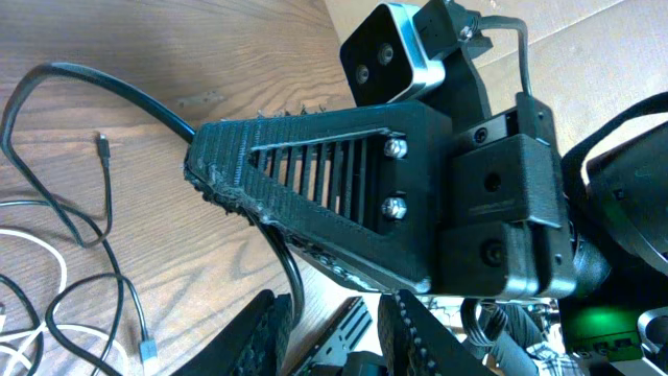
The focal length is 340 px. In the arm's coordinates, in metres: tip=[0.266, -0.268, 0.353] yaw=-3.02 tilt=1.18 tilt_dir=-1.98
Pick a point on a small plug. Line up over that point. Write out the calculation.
Small plug: at (147, 346)
Where the gripper would land: (21, 340)
Error right in the image ~ 0.110 m
Error up in the image ~ -0.001 m
Image right, in the arm's axes = (cos(yaw), sin(yaw)) = (cos(-3.02), sin(-3.02)) = (-0.993, -0.121)
Image up, in the arm's axes = (-sin(yaw), cos(yaw)) = (0.121, -0.993)
Move = error right * image right + error up * image up = 0.110 * (-0.993, -0.121) + (-0.001) * (0.121, -0.993) = (-0.109, -0.012) m
Target = tip + move = (0.266, -0.268) + (-0.109, -0.012) = (0.157, -0.280) m
Distance to move = sqrt((-0.109)**2 + (-0.012)**2) = 0.110 m
Lined up already (within 0.02 m)? 0.110 >= 0.02, so no
